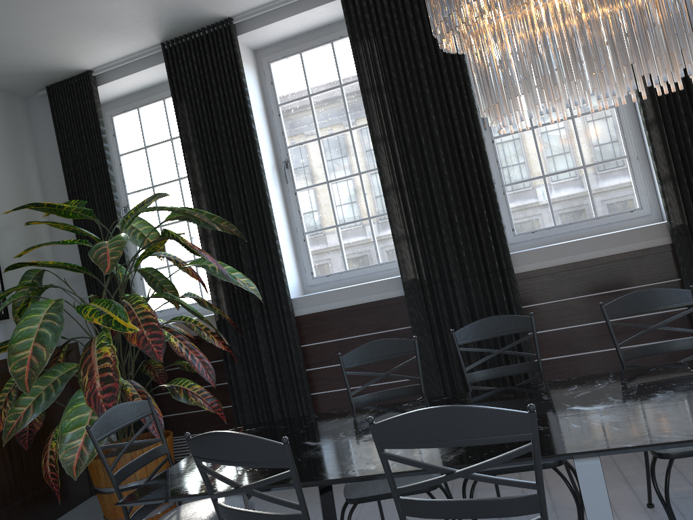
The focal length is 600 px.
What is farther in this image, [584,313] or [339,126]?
[339,126]

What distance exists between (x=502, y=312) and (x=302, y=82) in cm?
231

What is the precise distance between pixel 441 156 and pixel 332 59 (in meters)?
1.32

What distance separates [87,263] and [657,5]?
428 centimetres

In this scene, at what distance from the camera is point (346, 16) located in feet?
13.4

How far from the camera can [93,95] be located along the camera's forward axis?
15.5 ft

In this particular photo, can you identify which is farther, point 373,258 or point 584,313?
point 373,258

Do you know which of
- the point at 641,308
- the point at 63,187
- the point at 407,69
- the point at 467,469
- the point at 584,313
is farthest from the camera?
the point at 63,187

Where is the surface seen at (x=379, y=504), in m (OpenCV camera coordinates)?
(0.16, 1.29, 2.89)

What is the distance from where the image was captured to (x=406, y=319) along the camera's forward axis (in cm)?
407

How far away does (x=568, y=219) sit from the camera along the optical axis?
4.09m

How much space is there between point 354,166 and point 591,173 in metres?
1.67

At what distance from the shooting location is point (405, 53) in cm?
400

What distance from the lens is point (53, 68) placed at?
15.1ft

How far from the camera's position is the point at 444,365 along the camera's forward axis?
391cm

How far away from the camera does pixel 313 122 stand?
4660 millimetres

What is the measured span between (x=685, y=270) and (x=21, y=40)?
177 inches

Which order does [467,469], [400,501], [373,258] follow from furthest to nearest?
[373,258], [400,501], [467,469]

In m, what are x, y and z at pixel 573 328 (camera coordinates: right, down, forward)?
(1.42, 0.58, 3.75)

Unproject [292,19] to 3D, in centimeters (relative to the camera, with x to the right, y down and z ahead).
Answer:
(-40, -158, 437)

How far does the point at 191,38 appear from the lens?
4.48 meters

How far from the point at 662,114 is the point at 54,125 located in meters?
4.44

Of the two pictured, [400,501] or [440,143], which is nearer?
[400,501]
